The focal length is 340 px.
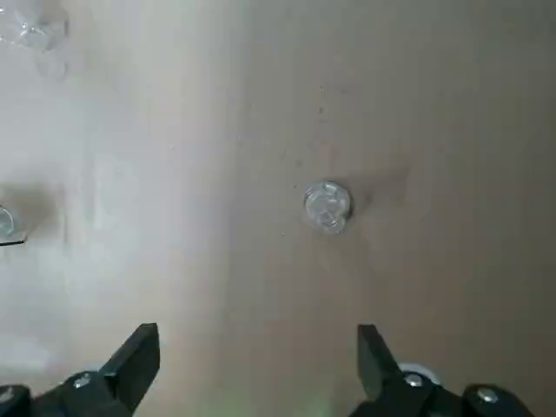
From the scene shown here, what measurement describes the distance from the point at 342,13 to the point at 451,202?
0.369 metres

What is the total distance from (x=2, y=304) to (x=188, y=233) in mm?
407

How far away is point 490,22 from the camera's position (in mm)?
537

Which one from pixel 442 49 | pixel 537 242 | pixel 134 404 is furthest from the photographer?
pixel 537 242

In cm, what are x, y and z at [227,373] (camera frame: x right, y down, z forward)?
(-10.2, 32.3, 65.8)

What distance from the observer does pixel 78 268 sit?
2.092 feet

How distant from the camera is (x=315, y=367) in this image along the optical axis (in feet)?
2.123

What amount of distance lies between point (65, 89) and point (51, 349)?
505 millimetres

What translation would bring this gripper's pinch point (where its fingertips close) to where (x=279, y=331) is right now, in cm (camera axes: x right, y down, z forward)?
(0.9, 17.7, 48.3)

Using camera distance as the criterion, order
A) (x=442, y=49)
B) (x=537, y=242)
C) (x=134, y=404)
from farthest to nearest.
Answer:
(x=537, y=242), (x=442, y=49), (x=134, y=404)

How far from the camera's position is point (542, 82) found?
54.8 centimetres

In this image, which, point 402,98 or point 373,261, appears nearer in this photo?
point 402,98

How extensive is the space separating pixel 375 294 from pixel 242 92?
0.431m

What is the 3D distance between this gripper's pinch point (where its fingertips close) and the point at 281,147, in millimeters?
459

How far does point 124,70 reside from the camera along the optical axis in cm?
57.6

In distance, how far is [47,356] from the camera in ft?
2.198

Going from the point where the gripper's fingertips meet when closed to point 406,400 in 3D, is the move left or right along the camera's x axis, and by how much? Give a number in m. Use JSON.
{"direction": "right", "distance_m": 0.042}

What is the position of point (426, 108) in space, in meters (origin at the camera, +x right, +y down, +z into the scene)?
(0.249, -0.171, 0.563)

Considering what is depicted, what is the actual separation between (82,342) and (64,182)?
31.9cm

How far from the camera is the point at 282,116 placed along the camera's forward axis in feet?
1.889

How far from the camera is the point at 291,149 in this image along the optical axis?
1.916ft

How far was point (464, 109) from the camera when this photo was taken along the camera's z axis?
560mm

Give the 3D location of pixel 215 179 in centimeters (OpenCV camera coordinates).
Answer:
(-11.2, -5.4, 59.8)

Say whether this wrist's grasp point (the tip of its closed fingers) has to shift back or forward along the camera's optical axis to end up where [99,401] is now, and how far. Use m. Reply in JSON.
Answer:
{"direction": "back", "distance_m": 0.071}

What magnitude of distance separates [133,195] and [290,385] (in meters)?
0.471

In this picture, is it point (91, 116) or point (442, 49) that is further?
point (91, 116)

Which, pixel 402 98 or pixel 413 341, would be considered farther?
pixel 413 341
